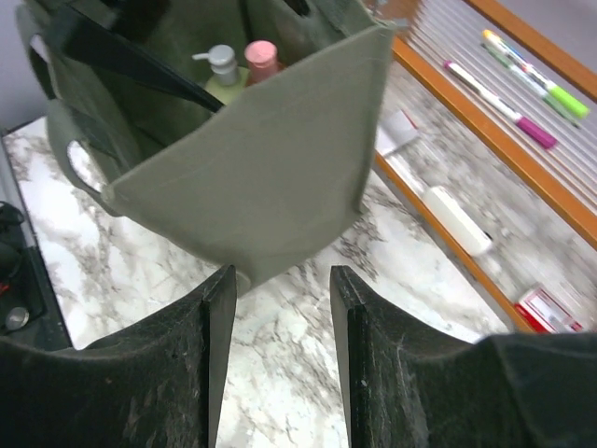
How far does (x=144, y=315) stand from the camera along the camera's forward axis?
483mm

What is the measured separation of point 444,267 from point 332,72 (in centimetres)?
32.2

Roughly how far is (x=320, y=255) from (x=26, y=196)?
47.4 cm

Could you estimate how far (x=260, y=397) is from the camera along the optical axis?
17.02 inches

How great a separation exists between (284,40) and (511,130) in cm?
24.2

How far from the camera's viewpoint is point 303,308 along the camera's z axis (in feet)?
1.536

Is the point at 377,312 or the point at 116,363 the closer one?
the point at 116,363

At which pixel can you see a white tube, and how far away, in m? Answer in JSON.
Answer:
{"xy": [457, 219], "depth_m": 0.455}

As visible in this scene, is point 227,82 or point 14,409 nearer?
point 14,409

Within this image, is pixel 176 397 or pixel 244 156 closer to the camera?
pixel 176 397

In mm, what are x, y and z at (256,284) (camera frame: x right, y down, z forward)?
(-57, 75, 473)

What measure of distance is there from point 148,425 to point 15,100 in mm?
783

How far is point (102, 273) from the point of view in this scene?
511 mm

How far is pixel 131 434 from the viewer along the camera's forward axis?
60 millimetres

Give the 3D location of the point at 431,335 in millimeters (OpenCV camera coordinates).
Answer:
(28, 23, 77)

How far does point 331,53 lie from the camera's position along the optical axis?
23.3 cm

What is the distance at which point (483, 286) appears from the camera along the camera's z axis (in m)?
0.448

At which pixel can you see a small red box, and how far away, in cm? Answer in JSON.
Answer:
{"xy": [550, 309], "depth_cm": 42.0}

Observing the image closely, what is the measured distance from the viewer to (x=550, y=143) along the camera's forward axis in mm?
348
